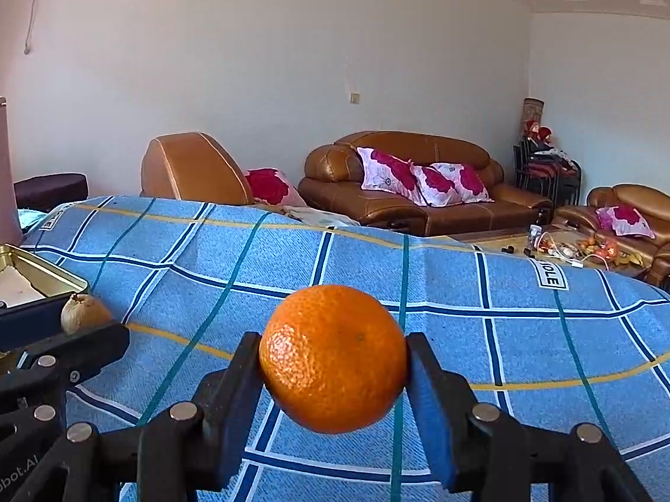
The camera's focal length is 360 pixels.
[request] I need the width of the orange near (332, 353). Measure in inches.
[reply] ~1.7 inches
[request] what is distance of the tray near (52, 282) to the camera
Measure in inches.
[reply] ~10.4 inches
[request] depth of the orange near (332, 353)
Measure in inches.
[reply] ~3.7 inches
